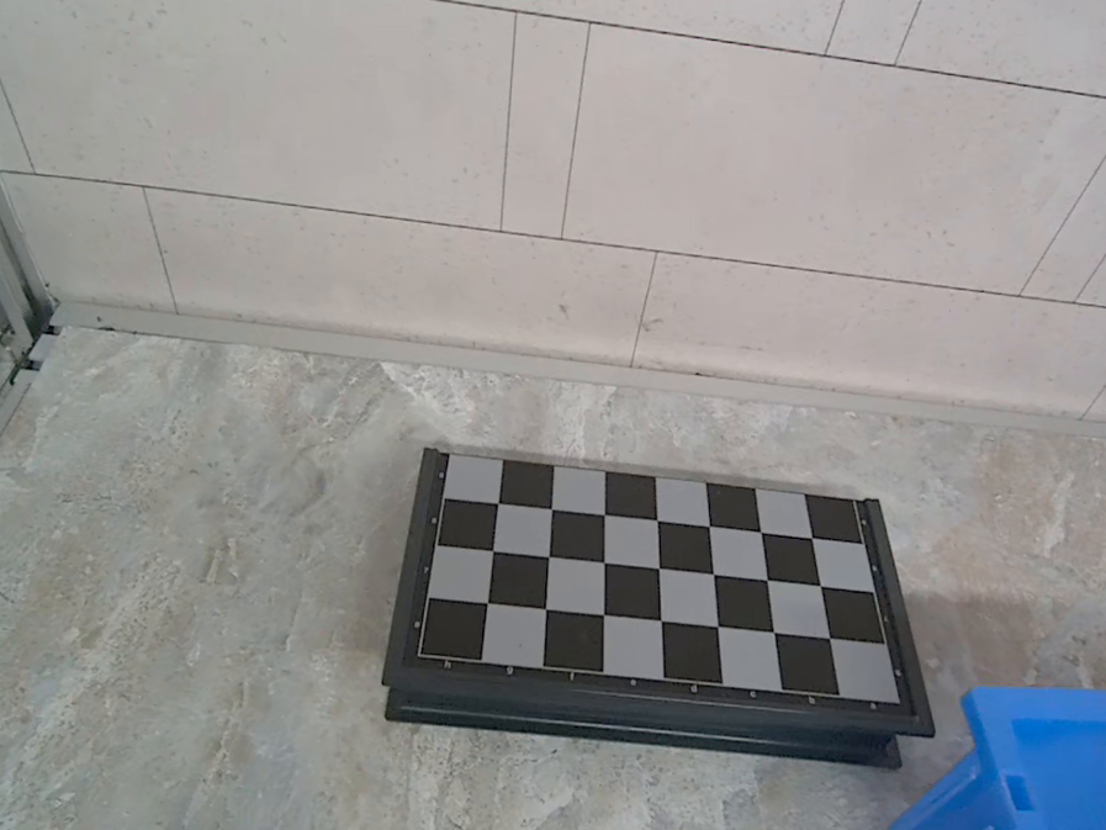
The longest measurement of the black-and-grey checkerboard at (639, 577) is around 8.5 inches.
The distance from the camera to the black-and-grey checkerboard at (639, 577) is 15.6 inches.
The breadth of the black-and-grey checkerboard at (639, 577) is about 4.0 inches.
